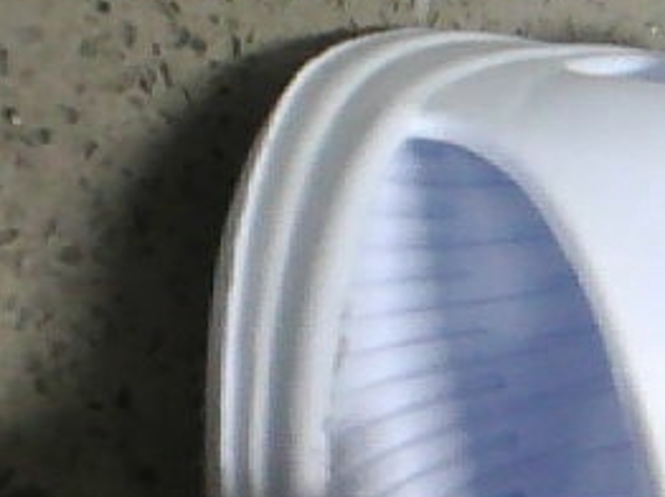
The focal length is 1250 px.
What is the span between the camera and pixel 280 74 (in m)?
0.169

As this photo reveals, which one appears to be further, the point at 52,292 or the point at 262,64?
the point at 262,64

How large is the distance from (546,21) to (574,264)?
0.085 meters

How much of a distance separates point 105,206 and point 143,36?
23 mm

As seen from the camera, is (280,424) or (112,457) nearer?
(280,424)

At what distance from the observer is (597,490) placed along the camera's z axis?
14.6 centimetres

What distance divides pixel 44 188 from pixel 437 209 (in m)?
0.045

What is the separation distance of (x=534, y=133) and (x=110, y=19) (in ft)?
0.173

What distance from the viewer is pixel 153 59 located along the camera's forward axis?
0.504 ft

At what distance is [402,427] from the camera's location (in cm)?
13.7

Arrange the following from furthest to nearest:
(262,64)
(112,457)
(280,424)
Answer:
(262,64), (112,457), (280,424)

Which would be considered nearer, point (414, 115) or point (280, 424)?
point (280, 424)

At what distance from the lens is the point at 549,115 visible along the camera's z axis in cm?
15.5

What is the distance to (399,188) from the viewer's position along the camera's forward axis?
142 millimetres

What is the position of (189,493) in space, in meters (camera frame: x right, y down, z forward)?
(-0.017, 0.029, 0.149)

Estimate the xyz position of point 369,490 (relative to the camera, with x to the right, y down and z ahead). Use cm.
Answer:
(0.4, 2.6, 13.2)

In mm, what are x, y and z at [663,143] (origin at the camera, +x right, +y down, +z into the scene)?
(42, -13, 160)

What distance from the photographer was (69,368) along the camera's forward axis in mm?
139

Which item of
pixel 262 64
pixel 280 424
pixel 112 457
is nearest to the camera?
pixel 280 424

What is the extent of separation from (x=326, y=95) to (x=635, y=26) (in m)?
0.111

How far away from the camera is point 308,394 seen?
0.402 ft

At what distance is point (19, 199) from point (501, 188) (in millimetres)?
56

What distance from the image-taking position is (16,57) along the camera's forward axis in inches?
5.50
